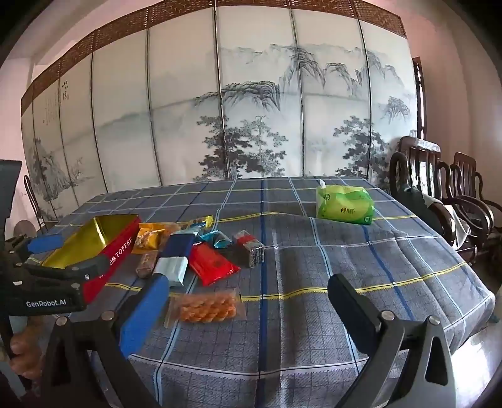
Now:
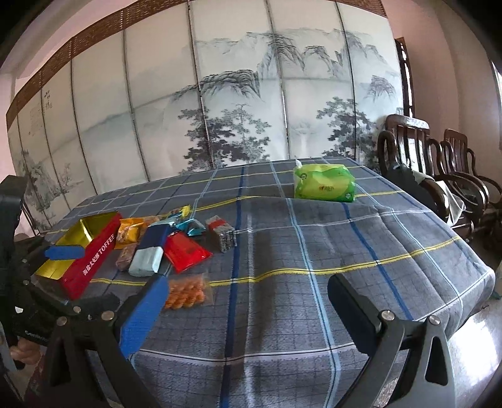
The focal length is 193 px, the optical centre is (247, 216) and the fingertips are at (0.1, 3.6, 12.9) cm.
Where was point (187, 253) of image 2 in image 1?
[214, 266]
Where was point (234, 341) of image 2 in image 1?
[267, 356]
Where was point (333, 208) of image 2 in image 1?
[353, 230]
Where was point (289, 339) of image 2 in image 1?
[320, 353]
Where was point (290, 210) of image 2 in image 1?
[314, 230]
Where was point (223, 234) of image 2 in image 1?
[253, 250]
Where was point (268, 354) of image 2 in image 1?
[303, 368]
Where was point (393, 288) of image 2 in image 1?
[407, 309]
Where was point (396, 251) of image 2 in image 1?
[410, 275]
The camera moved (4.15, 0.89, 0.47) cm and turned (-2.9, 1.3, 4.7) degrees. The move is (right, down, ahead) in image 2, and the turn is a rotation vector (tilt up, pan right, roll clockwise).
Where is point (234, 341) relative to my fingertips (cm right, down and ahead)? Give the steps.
Match in image 1: (267, 356)
Lens distortion: too large to triangulate
Depth by eye: about 16.4 cm
Right of the camera: about -1.3 cm
Down from the camera: about 12.5 cm
From the fingertips = (right, down, depth) - fingertips = (-1.3, 12.5, 16.4) - (0.1, 3.6, 12.9) = (-1.4, 8.9, 3.5) cm
Between the fingers? no
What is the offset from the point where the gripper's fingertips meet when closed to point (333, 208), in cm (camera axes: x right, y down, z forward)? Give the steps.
Match in image 1: (353, 230)
Lens distortion: too large to triangulate
Depth by eye: about 33.6 cm
Right of the camera: about 16.0 cm
Down from the camera: about -1.6 cm
From the fingertips = (right, down, depth) - fingertips = (16.0, -1.6, 33.6) - (0.1, 3.6, 12.9) = (15.9, -5.2, 20.7) cm
Between the fingers? no
